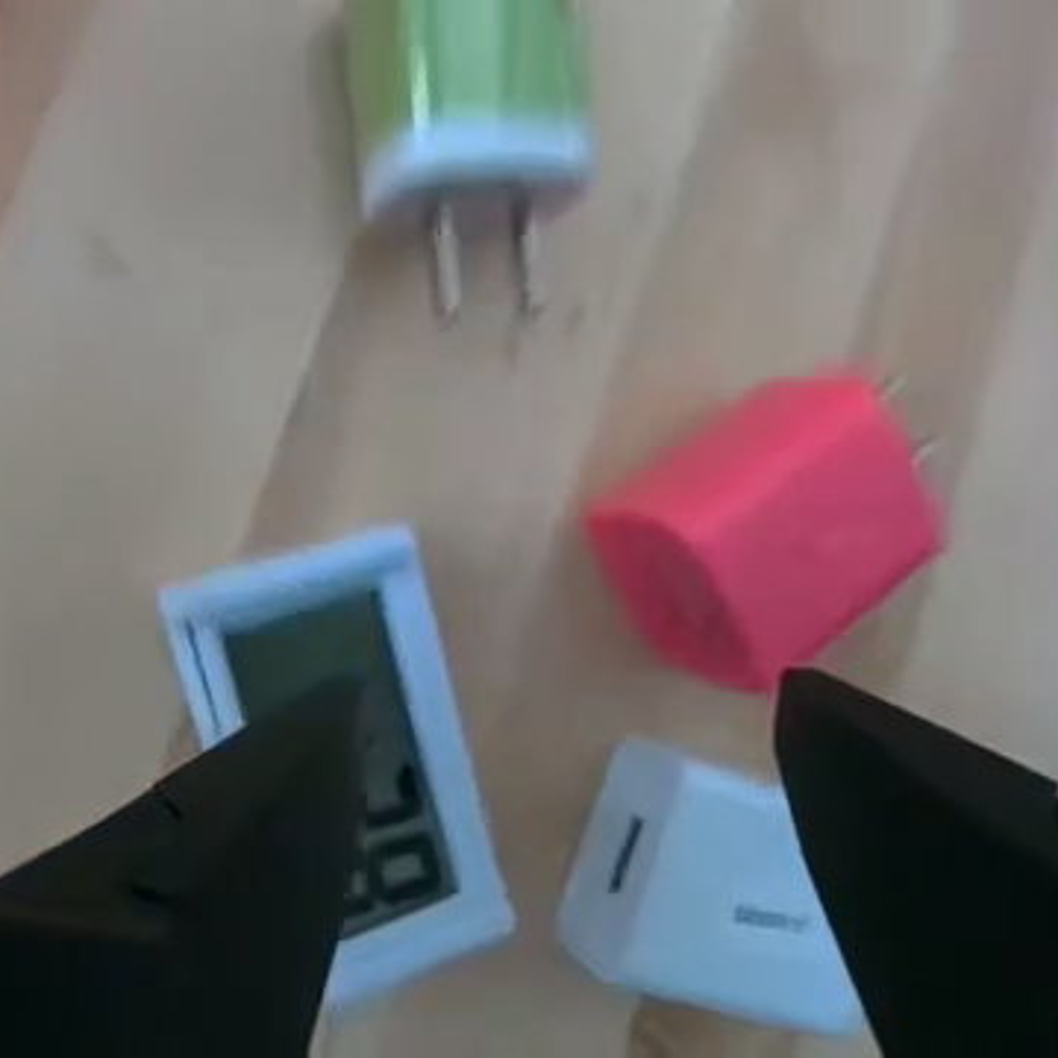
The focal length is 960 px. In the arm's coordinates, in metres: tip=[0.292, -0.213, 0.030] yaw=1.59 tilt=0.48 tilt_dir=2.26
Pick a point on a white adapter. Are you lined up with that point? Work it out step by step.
White adapter: at (692, 915)
Where the gripper would land: (461, 648)
Error right in the image: about 0.026 m
Error up in the image: about -0.038 m
Image right, in the arm's axes = (cos(yaw), sin(yaw)) = (cos(1.59), sin(1.59)) = (-0.019, 1.000)
Image up, in the arm's axes = (-sin(yaw), cos(yaw)) = (-1.000, -0.019)
Move = error right * image right + error up * image up = 0.026 * (-0.019, 1.000) + (-0.038) * (-1.000, -0.019) = (0.038, 0.027) m
Target = tip + move = (0.292, -0.213) + (0.038, 0.027) = (0.330, -0.186) m
Distance to move = sqrt(0.038^2 + 0.027^2) = 0.047 m
Lined up (within 0.02 m)? 0.047 >= 0.02, so no
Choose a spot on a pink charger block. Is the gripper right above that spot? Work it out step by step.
Pink charger block: at (774, 524)
Where the gripper would land: (461, 648)
Error right in the image: about 0.033 m
Error up in the image: about 0.019 m
Image right, in the arm's axes = (cos(yaw), sin(yaw)) = (cos(1.59), sin(1.59)) = (-0.019, 1.000)
Image up, in the arm's axes = (-sin(yaw), cos(yaw)) = (-1.000, -0.019)
Move = error right * image right + error up * image up = 0.033 * (-0.019, 1.000) + 0.019 * (-1.000, -0.019) = (-0.020, 0.033) m
Target = tip + move = (0.292, -0.213) + (-0.020, 0.033) = (0.272, -0.180) m
Distance to move = sqrt((-0.020)^2 + 0.033^2) = 0.039 m
Lined up (within 0.02 m)? 0.039 >= 0.02, so no
